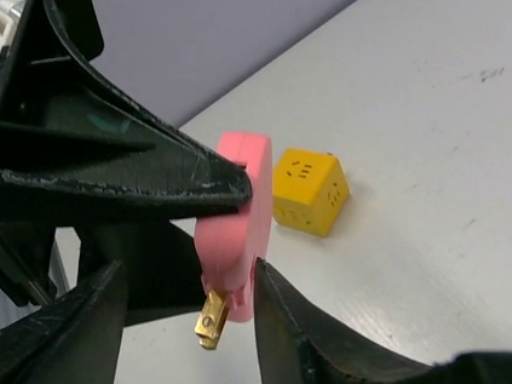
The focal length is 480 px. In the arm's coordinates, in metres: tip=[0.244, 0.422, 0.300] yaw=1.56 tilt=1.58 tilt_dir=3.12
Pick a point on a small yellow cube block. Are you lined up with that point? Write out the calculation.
Small yellow cube block: pixel (311, 190)
Going straight down, the gripper lands at: (211, 299)
Offset right in the picture ≈ 0.008 m
Offset up in the picture ≈ 0.219 m
Picture right, in the arm's axes = (cos(yaw), sin(yaw)) = (cos(1.56), sin(1.56)) = (0.011, 1.000)
Picture up, in the arm's axes = (-sin(yaw), cos(yaw)) = (-1.000, 0.011)
Move = offset right · picture right + offset up · picture up = 0.008 · (0.011, 1.000) + 0.219 · (-1.000, 0.011) = (-0.219, 0.010) m
Target = tip + move = (0.244, 0.422) + (-0.219, 0.010) = (0.025, 0.432) m
Length of the move = √((-0.219)² + 0.010²) = 0.219 m
Lined up (within 0.02 m)? 0.219 ≥ 0.02, so no
